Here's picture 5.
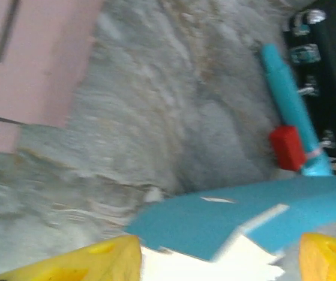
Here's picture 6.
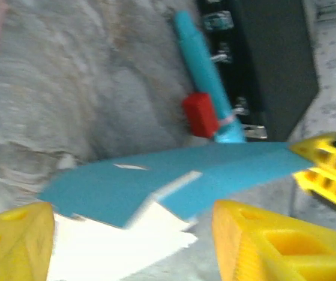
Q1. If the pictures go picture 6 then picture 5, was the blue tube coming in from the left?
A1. yes

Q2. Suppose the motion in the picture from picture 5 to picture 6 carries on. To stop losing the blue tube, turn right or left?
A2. left

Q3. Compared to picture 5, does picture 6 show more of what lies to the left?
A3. no

